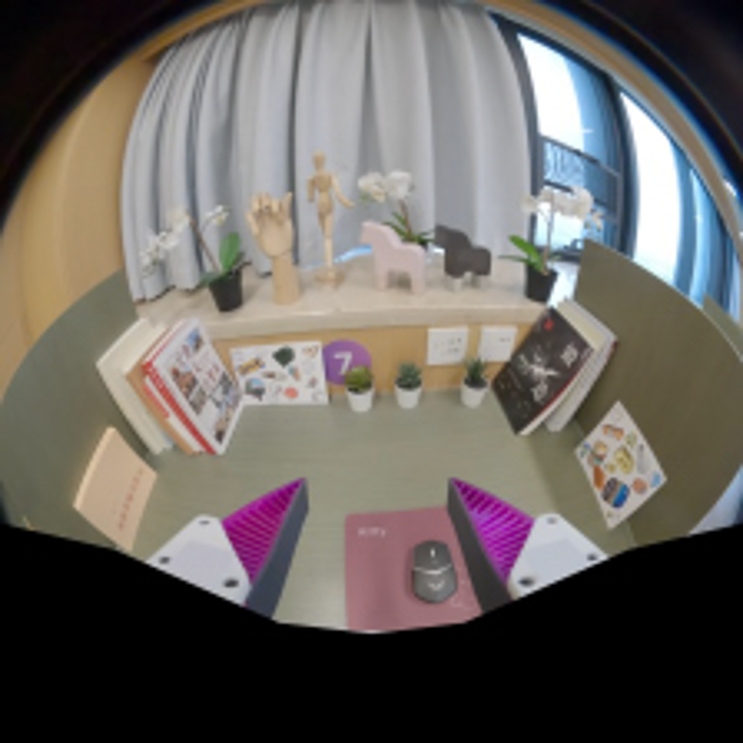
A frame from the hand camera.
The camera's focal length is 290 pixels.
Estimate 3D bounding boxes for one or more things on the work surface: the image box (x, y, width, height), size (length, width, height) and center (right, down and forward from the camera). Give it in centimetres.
1. small potted plant: [395, 362, 26, 46], [5.0, 3.4, 9.2], [7.8, 3.8, 62.4] cm
2. small potted plant: [345, 365, 30, 46], [5.4, 3.7, 9.2], [-2.5, 4.4, 62.4] cm

